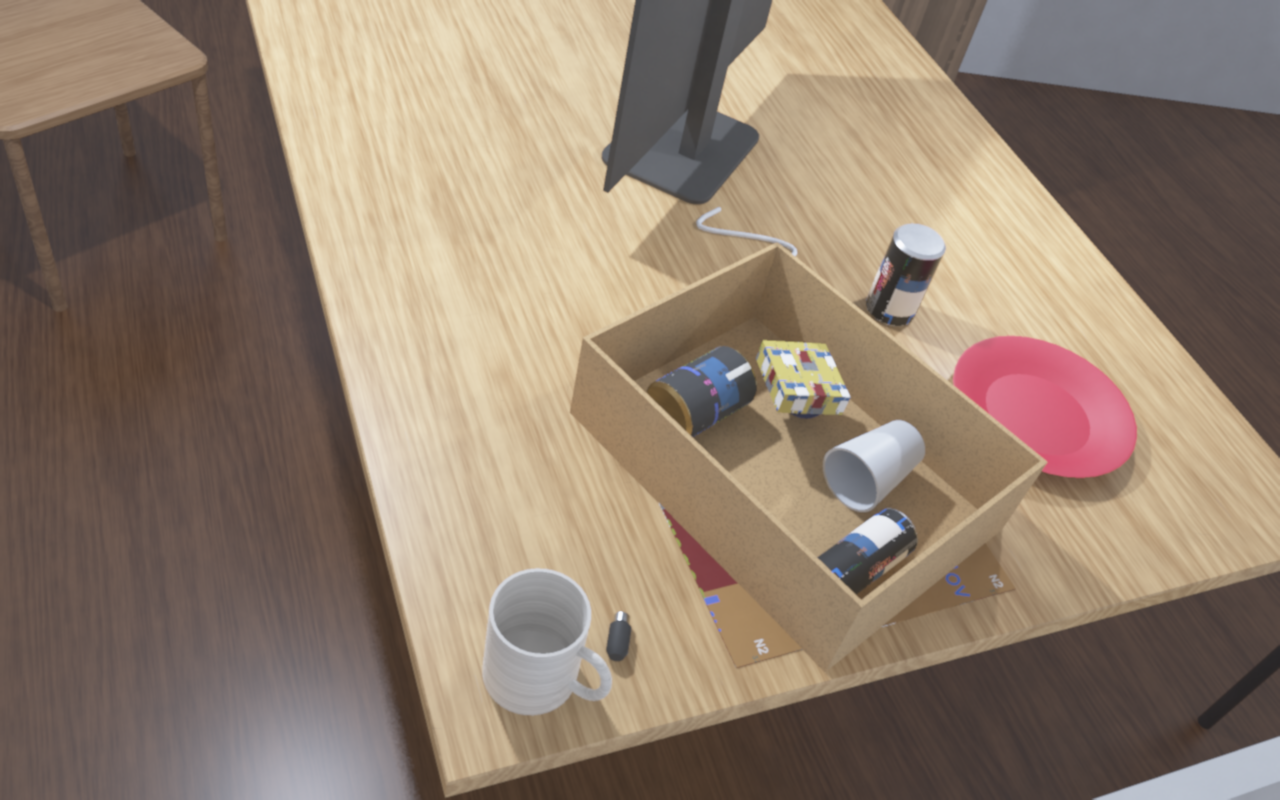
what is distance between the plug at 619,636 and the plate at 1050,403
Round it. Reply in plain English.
I get 0.7 metres.
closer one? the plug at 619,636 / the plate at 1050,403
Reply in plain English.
The plug is nearer.
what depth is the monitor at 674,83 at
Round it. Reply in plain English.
I'd estimate 1.5 metres.
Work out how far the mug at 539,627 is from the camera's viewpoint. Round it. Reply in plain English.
It's 1.1 metres away.
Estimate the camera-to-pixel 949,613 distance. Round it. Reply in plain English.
It's 1.2 metres away.
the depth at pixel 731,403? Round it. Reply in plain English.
Roughly 1.3 metres from the viewpoint.
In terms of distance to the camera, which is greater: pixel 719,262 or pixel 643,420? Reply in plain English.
That would be pixel 719,262.
